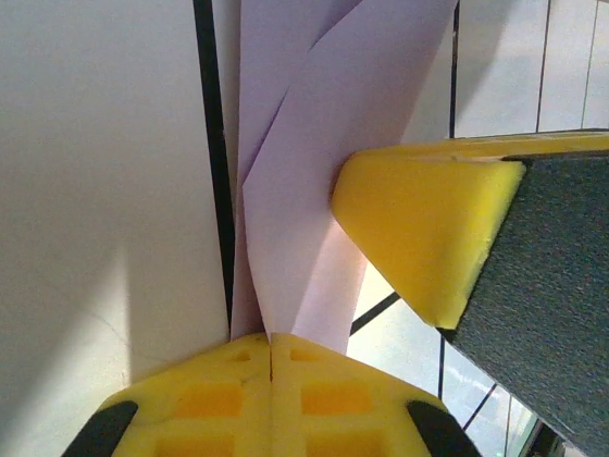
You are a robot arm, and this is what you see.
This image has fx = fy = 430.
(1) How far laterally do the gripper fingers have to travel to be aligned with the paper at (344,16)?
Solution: Right by 0.7 in
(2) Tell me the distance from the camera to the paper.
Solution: 3.9 in
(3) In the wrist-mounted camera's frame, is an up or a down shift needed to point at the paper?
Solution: Up
